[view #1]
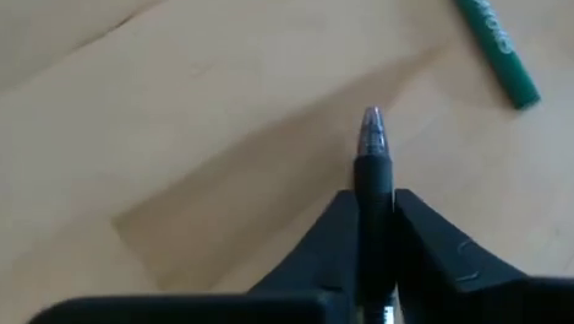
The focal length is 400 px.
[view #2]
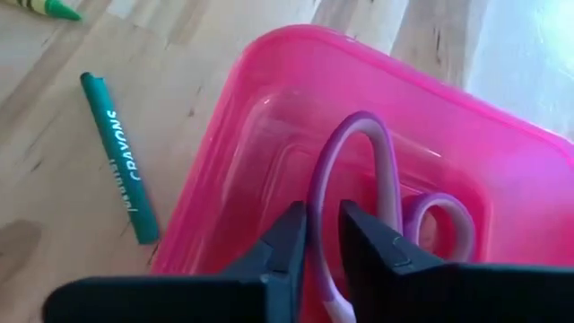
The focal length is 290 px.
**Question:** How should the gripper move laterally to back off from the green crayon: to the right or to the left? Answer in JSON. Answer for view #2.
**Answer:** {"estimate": "right"}

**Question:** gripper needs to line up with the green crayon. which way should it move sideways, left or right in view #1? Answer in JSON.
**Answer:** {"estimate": "right"}

